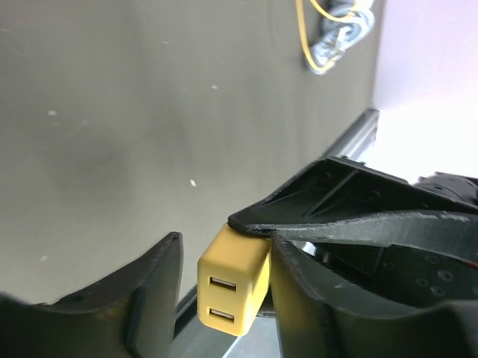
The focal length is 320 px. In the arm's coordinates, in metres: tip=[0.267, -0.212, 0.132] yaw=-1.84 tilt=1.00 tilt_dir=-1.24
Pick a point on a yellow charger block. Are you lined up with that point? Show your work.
Yellow charger block: pixel (234, 288)
Going straight down, the gripper lands at: (224, 239)
Offset right in the picture ≈ -0.012 m (measured in the arm's xy plane; from this camera angle, the point appears right of the landing spot)
Offset up in the picture ≈ -0.014 m
Picture right, in the arm's axes = (cos(yaw), sin(yaw)) = (cos(-1.84), sin(-1.84)) = (-0.266, -0.964)
Picture up, in the arm's axes = (-sin(yaw), cos(yaw)) = (0.964, -0.266)
Move = offset right × picture right + offset up × picture up = -0.012 × (-0.266, -0.964) + (-0.014) × (0.964, -0.266) = (-0.010, 0.015) m
New position = tip + move = (0.267, -0.212) + (-0.010, 0.015) = (0.257, -0.197) m
Distance to move = √((-0.010)² + 0.015²) = 0.018 m
Lined up (within 0.02 m)? 0.018 < 0.02, so yes
